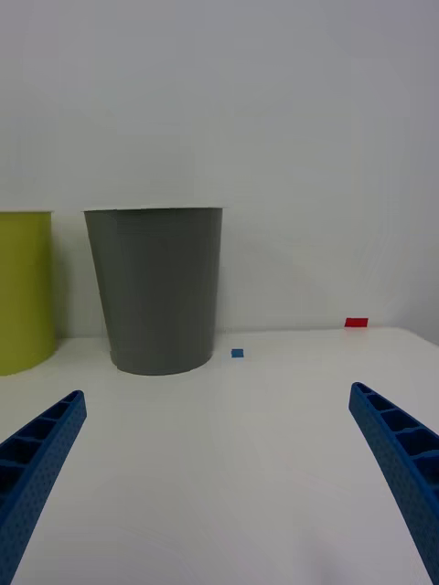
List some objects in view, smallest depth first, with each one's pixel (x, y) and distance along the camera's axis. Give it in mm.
gray bucket: [156, 270], 457 mm
yellow-green bucket: [26, 322], 517 mm
blue tape piece: [236, 353], 580 mm
red tape piece: [349, 322], 703 mm

